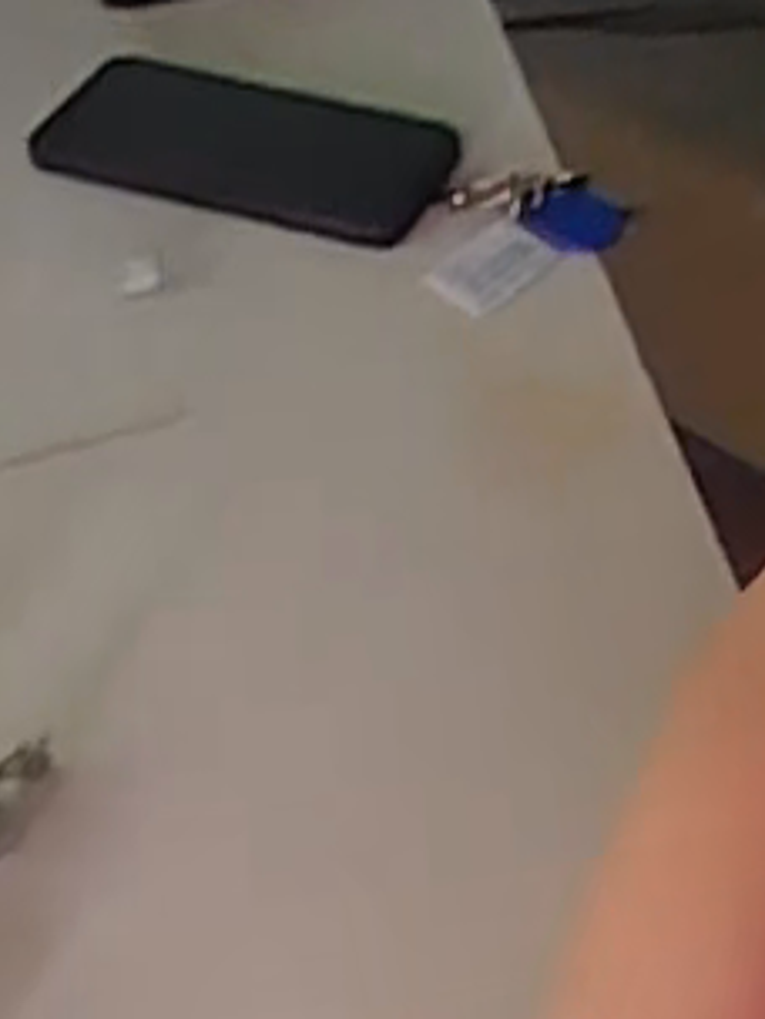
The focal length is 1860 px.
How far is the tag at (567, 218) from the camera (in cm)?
72.3
